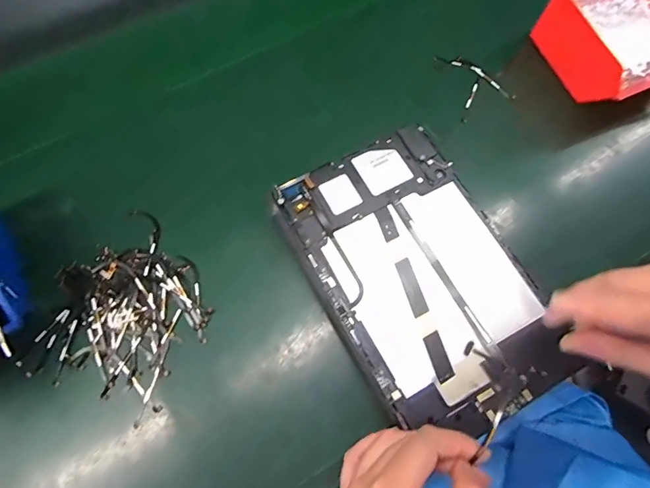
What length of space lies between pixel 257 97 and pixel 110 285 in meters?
0.282

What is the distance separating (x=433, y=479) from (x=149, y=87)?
1.544 feet

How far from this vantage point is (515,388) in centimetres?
29.8

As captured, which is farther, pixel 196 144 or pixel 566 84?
pixel 196 144

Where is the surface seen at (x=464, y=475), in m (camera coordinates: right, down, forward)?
(0.076, 0.127, 0.222)

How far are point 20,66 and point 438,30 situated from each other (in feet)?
1.560

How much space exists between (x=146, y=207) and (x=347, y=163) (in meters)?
0.235

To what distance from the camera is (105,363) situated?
1.071 feet

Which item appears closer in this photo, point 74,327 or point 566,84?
point 74,327

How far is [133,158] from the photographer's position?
0.452 meters

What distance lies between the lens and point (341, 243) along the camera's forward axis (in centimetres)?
33.8

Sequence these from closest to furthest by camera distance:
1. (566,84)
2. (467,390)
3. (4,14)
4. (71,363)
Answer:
(467,390) < (71,363) < (566,84) < (4,14)

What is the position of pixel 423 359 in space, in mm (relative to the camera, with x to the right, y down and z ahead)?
(75, 87, 307)

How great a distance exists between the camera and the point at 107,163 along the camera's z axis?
43.5 cm

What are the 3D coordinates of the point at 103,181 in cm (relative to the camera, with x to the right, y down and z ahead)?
(-23.5, -6.7, 42.8)

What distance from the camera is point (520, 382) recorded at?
29.9 cm

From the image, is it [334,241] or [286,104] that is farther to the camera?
[286,104]

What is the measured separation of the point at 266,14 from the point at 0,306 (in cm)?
39.5

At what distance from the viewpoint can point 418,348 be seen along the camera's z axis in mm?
310

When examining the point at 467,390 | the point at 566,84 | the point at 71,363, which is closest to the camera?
the point at 467,390

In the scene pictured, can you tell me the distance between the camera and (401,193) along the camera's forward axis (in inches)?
13.88

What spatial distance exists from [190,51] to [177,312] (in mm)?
313

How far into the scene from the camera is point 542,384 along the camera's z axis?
0.301 meters
